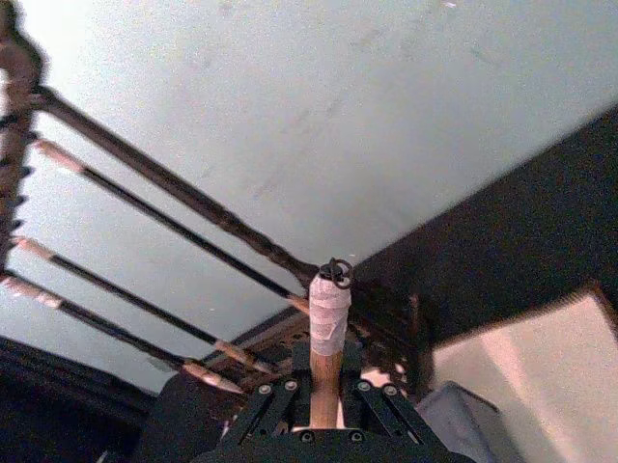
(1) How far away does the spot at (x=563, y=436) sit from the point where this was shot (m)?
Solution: Around 0.210 m.
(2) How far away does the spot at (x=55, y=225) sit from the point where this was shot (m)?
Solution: Around 0.560 m.
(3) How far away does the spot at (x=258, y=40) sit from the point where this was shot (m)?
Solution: Around 0.319 m.
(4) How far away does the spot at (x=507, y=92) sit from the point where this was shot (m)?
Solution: Around 0.315 m.
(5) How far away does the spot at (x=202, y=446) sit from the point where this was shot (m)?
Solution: Around 0.579 m.
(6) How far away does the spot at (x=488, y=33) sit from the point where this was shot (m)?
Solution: Around 0.287 m.
